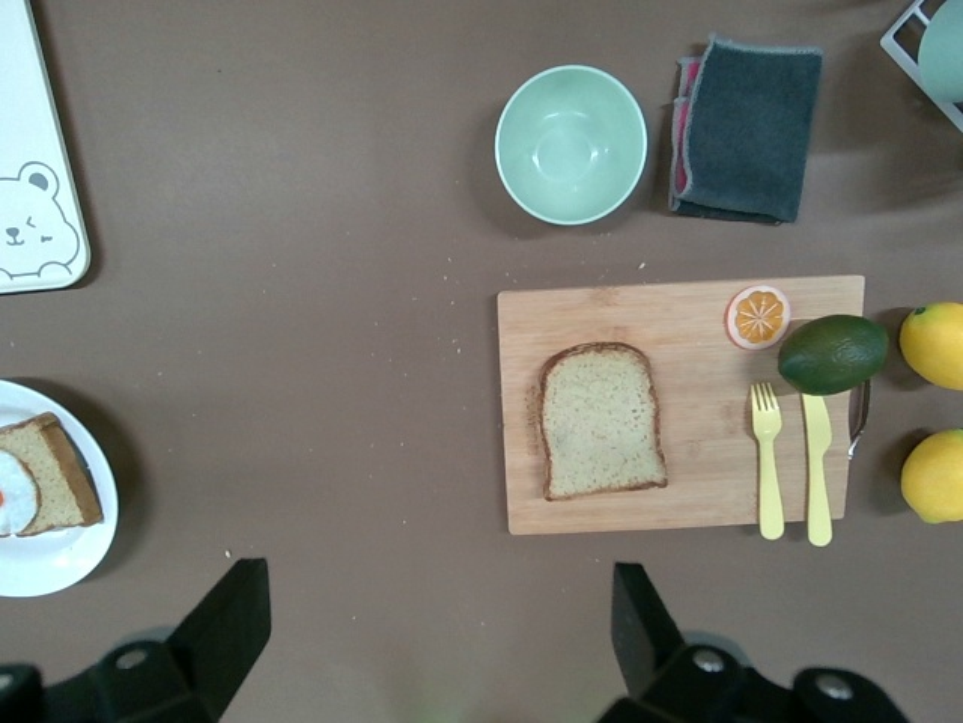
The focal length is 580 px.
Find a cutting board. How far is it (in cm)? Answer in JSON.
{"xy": [703, 375], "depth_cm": 53.8}
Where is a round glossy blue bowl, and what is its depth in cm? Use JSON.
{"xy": [569, 136], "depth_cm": 49.3}
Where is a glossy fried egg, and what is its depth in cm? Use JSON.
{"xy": [18, 488], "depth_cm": 54.5}
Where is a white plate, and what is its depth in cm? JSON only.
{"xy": [45, 564], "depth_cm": 58.8}
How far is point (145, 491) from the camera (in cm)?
58.8
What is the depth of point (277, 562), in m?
0.60
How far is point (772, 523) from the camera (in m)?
0.56
